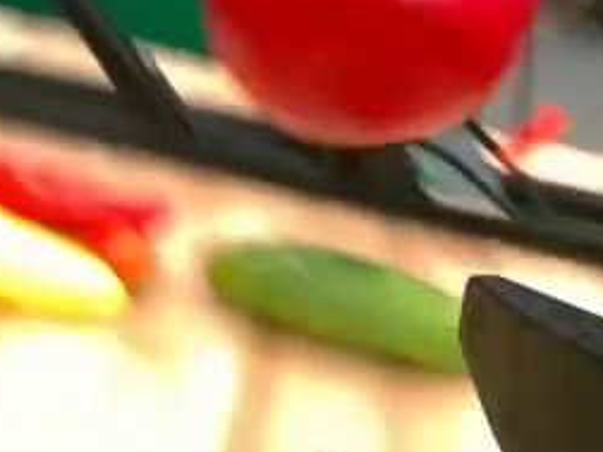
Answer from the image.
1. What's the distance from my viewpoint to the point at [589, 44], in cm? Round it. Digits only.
404
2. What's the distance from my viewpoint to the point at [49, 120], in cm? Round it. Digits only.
52
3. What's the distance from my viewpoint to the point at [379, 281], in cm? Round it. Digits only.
41
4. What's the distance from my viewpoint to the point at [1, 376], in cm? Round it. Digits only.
34
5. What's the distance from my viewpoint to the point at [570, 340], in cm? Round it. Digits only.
9
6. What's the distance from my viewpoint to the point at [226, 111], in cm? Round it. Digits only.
58
